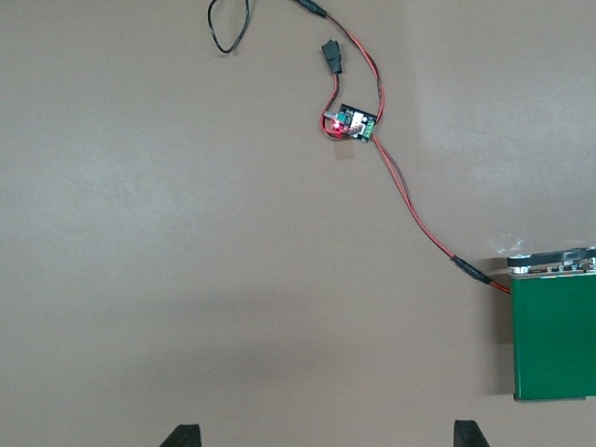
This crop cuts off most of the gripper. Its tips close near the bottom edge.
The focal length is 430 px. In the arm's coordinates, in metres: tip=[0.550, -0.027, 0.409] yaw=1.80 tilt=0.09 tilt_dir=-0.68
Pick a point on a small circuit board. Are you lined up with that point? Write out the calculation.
Small circuit board: pixel (355, 124)
Where the gripper would land: (372, 271)
Gap right in the picture: about -0.018 m
Gap up in the picture: about 0.189 m
Picture right, in the arm's axes = (cos(yaw), sin(yaw)) = (cos(1.80), sin(1.80)) = (-0.227, 0.974)
Picture up, in the arm's axes = (-sin(yaw), cos(yaw)) = (-0.974, -0.227)
Move = gap right * picture right + gap up * picture up = -0.018 * (-0.227, 0.974) + 0.189 * (-0.974, -0.227) = (-0.180, -0.060) m
New position = tip + move = (0.550, -0.027) + (-0.180, -0.060) = (0.370, -0.087) m
Length of the move = sqrt((-0.180)^2 + (-0.060)^2) = 0.190 m
Lined up (within 0.02 m)? 0.190 >= 0.02, so no
